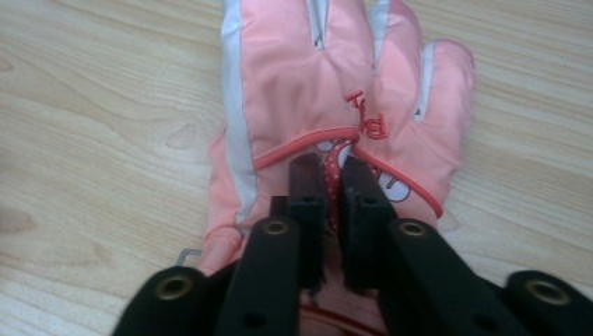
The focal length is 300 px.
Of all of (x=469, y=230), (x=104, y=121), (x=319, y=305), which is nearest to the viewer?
(x=319, y=305)

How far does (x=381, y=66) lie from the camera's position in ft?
0.364

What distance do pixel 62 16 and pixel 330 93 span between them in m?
0.173

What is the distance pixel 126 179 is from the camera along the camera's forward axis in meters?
0.131

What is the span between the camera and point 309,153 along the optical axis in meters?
0.101

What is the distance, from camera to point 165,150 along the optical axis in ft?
0.447

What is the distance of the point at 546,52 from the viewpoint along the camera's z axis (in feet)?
0.517

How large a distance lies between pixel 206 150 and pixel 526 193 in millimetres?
139

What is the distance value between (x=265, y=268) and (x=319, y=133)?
0.165 feet

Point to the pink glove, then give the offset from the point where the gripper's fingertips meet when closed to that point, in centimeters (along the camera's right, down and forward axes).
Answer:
[315, 77], offset (-0.3, -3.8, -1.4)

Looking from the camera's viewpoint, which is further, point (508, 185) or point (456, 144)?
point (508, 185)

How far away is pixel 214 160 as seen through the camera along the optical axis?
0.114 metres

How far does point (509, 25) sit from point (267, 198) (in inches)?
6.63

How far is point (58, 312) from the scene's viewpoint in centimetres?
11.0

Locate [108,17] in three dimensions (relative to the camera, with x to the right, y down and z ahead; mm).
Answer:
(-106, -86, 170)

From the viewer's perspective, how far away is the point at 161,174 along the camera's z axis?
0.131 m

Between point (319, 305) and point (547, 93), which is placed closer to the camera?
point (319, 305)

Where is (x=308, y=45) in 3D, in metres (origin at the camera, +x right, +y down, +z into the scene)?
(0.004, -0.040, 0.099)
